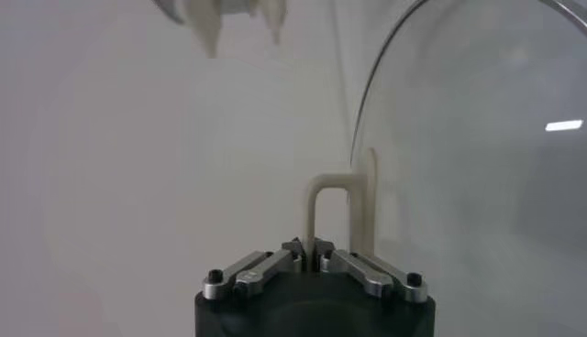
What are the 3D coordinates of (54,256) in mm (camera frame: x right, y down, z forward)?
(-464, 168, 576)

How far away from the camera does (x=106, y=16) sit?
533 mm

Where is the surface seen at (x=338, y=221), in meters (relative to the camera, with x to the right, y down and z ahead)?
(0.084, 0.098, 0.576)

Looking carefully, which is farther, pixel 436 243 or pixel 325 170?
pixel 325 170

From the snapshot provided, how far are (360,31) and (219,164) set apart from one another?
33.1 centimetres

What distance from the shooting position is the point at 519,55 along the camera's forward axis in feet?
0.55

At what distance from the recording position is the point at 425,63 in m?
0.27

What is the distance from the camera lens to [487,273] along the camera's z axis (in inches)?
8.81

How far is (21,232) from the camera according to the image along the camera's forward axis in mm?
566

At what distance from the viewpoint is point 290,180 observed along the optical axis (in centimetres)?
57.0

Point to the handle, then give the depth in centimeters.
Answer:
(332, 212), 57.5 centimeters

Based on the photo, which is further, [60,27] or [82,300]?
[82,300]

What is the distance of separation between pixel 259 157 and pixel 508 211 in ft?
1.41

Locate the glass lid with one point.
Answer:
[477,164]

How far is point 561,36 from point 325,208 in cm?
45.7

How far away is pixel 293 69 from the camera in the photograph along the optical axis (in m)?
0.56

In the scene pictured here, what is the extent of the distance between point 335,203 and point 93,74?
0.50 meters

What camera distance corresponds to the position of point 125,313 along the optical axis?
0.59 m

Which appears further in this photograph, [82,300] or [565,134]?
[82,300]
